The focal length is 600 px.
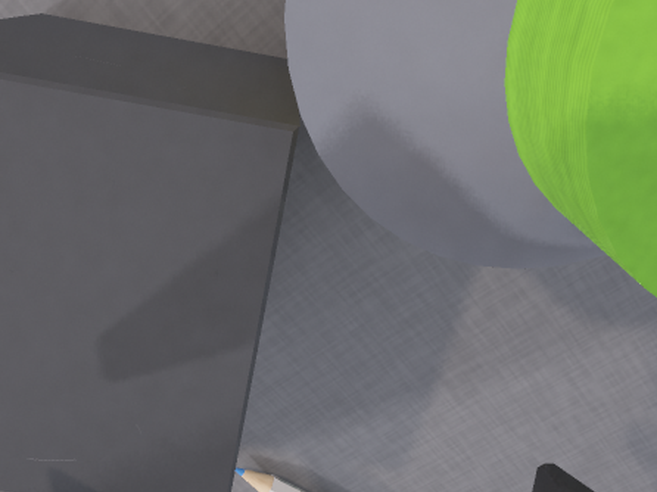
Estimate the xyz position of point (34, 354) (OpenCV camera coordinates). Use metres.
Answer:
(-0.053, 0.019, 0.102)

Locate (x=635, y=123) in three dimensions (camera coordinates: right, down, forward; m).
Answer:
(0.015, -0.006, 0.031)

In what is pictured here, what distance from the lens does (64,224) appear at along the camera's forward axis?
0.09m

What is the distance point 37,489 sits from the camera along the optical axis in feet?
0.38

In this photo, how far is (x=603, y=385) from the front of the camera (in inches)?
8.17

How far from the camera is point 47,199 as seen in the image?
91mm

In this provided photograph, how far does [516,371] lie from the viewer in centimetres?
20.4

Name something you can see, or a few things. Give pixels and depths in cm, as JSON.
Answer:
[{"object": "box", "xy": [71, 252], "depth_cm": 9.5}, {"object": "bottle", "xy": [597, 83], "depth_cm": 3.0}]

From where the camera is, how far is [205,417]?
0.358 ft

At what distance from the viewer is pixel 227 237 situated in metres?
0.10

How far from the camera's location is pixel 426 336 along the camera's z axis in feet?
0.65
